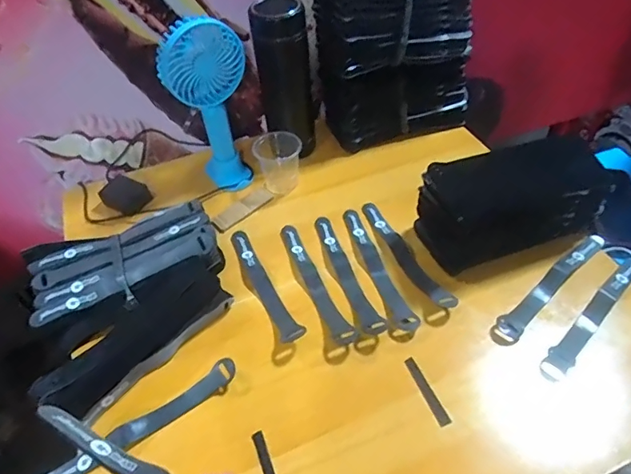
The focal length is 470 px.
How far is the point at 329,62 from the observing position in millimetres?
665

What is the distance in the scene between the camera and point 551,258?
57.1cm

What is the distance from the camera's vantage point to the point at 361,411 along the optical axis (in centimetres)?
44.7

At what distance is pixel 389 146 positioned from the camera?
2.384 ft

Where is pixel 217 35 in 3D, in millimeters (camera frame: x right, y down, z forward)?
(-121, -250, 591)

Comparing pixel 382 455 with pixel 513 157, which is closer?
pixel 382 455

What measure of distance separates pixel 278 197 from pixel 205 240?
16.1 centimetres

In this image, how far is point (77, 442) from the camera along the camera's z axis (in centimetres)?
27.5

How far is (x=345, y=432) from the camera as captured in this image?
435mm

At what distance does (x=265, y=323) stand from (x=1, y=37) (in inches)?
19.86

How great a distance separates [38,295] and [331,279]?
1.068ft

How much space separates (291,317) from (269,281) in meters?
0.06

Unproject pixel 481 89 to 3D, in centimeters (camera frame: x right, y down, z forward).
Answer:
(32.7, -29.0, 93.3)

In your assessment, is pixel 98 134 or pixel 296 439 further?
pixel 98 134

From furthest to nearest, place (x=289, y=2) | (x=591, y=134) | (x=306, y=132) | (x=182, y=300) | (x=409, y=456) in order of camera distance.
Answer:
(x=591, y=134) > (x=306, y=132) > (x=289, y=2) > (x=182, y=300) > (x=409, y=456)

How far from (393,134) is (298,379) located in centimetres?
42.4

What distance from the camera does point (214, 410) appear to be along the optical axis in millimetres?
456

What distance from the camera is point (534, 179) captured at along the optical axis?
1.784 ft

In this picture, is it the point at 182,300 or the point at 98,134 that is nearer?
the point at 182,300

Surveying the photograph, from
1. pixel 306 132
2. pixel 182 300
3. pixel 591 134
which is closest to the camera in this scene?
pixel 182 300

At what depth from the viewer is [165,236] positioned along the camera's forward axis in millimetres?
569

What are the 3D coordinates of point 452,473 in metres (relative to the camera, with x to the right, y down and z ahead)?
(0.118, 0.205, 0.411)

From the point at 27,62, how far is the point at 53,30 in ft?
0.19
